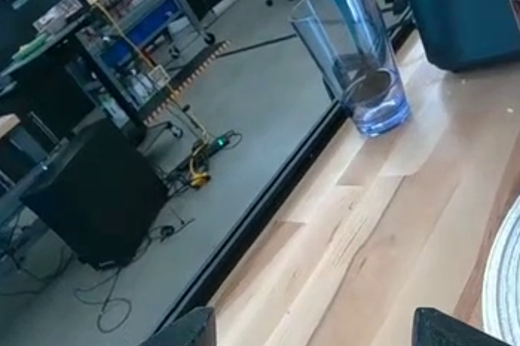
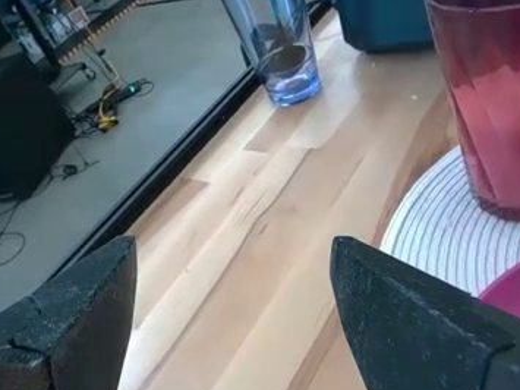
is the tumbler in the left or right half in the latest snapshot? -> Right
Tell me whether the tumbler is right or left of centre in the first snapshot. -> Right
